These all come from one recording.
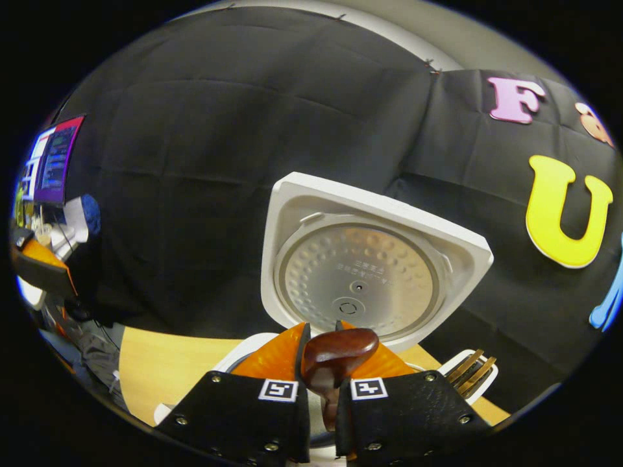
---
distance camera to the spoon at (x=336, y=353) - 7.3 cm
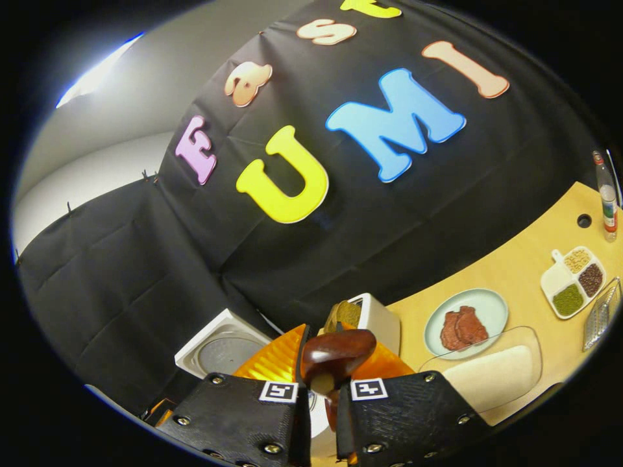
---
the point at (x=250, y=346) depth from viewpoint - 40.0 cm
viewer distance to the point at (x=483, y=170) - 41.1 cm
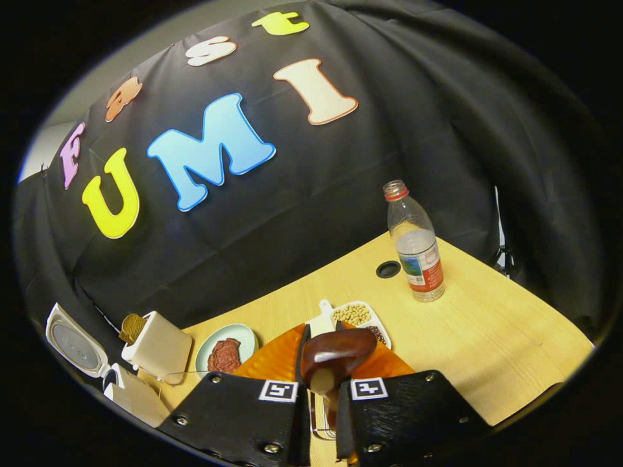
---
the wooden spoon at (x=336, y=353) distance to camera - 7.1 cm
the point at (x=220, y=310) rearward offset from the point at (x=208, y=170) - 13.1 cm
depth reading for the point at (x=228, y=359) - 35.1 cm
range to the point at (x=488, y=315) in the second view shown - 30.0 cm
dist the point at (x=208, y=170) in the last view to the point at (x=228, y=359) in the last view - 55.3 cm
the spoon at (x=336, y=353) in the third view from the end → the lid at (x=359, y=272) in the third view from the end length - 12.0 cm
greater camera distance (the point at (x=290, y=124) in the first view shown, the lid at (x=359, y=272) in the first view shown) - The point at (x=290, y=124) in the first view shown
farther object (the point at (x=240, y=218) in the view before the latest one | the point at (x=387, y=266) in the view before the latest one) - The point at (x=240, y=218) in the view before the latest one
